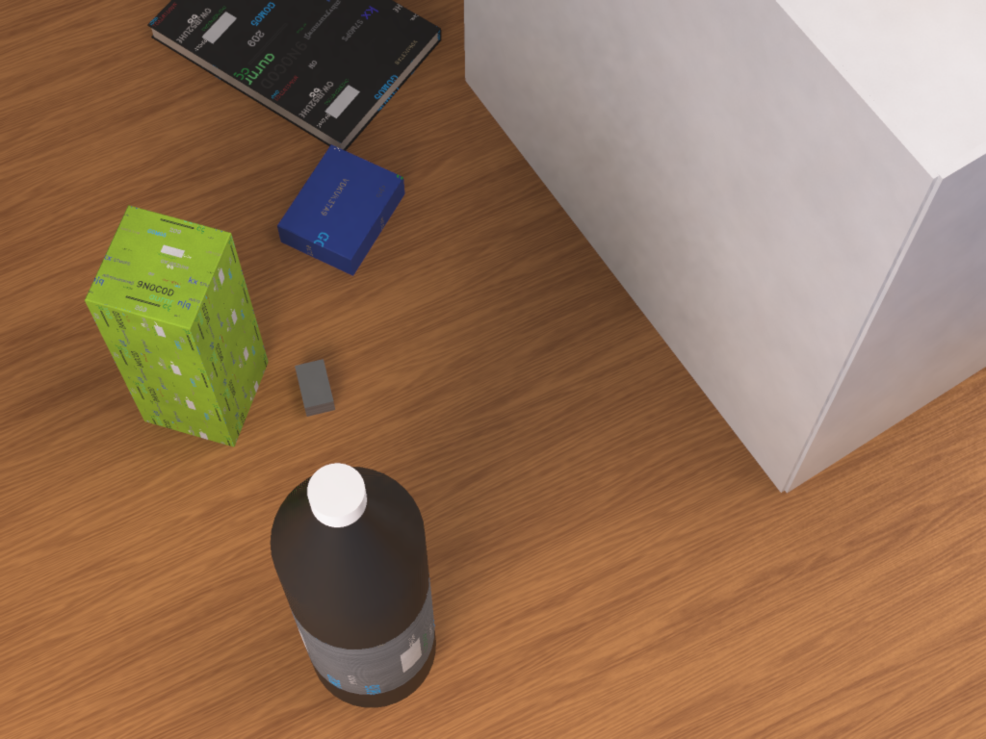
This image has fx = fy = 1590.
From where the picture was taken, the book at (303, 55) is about 1305 mm away.
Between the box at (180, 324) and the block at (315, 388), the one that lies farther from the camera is the block.
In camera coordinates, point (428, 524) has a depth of 1154 mm.
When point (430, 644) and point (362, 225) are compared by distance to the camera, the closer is point (430, 644).
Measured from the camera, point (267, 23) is 1318 mm away.
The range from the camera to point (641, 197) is 1110 mm.
